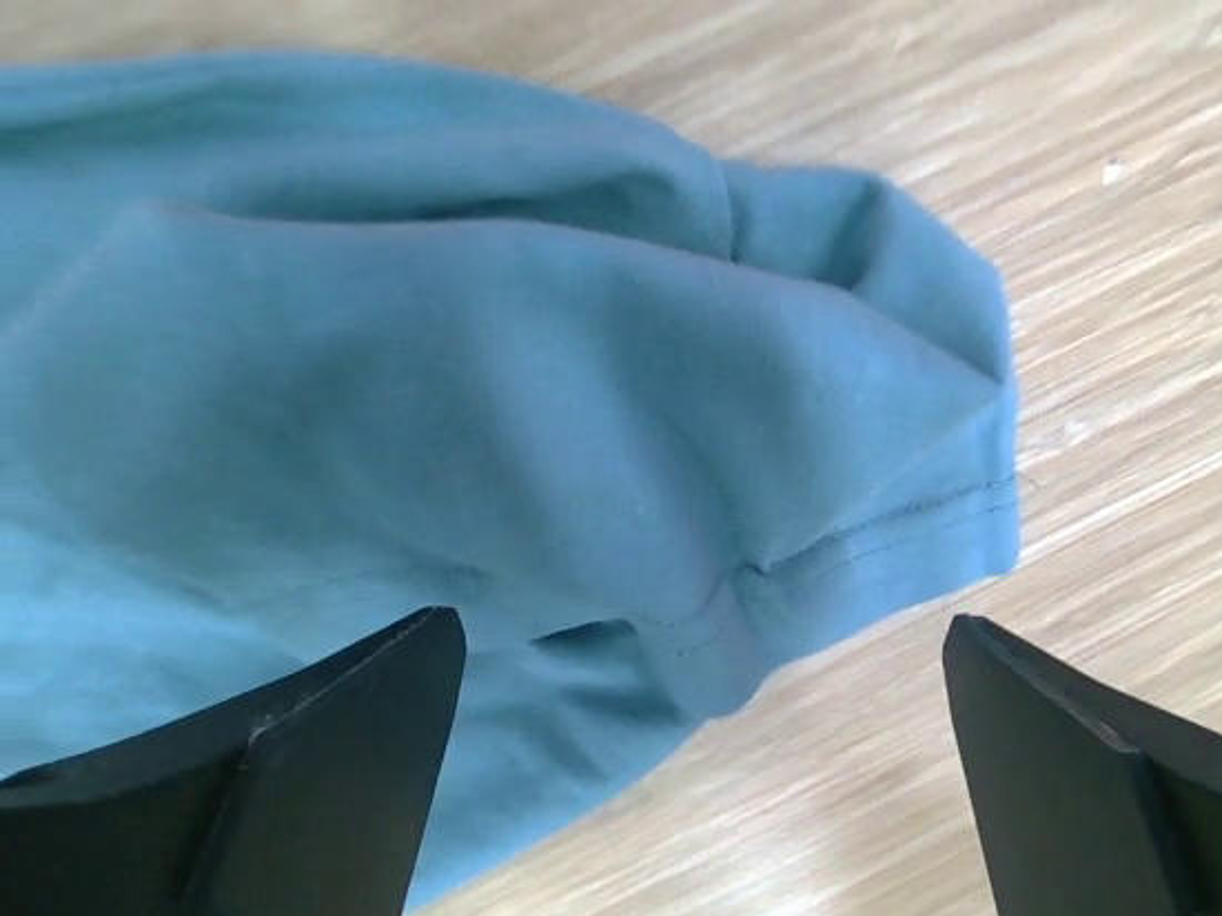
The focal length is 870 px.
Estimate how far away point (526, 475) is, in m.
0.141
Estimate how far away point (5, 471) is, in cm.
13.4
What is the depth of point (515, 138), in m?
0.149
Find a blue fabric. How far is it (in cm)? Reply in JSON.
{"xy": [378, 338], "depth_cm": 13.2}
